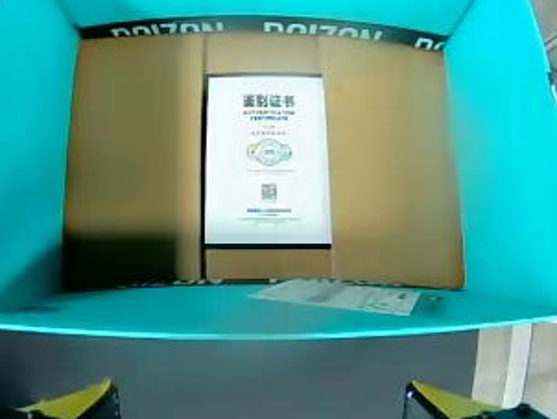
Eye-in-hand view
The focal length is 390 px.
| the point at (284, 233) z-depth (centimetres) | 34.6 |
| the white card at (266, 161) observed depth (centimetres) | 35.2 |
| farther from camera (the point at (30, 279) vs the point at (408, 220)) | point at (408, 220) |
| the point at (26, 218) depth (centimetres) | 26.6 |
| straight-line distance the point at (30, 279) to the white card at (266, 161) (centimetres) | 23.0 |
